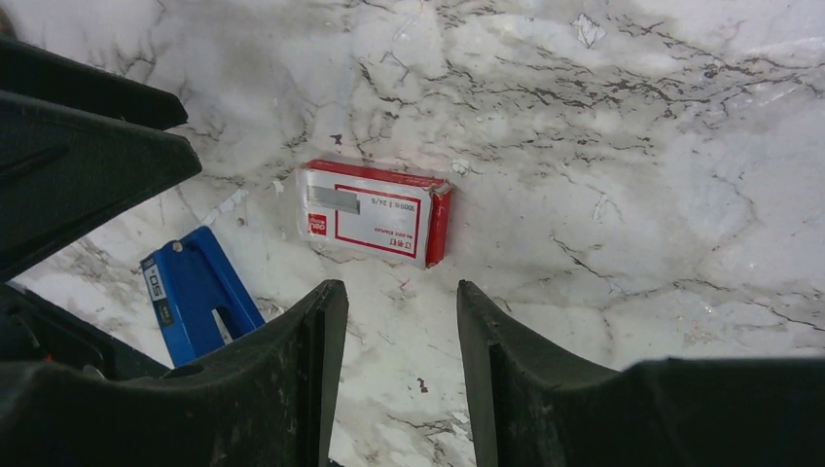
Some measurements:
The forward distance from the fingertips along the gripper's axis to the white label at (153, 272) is 5.2 centimetres.
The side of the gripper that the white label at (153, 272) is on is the left.
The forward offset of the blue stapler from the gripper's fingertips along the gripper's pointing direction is 3.9 centimetres.
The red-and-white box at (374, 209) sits 5.1 centimetres from the gripper's fingertips.
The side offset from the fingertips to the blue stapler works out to 11.3 centimetres to the left.
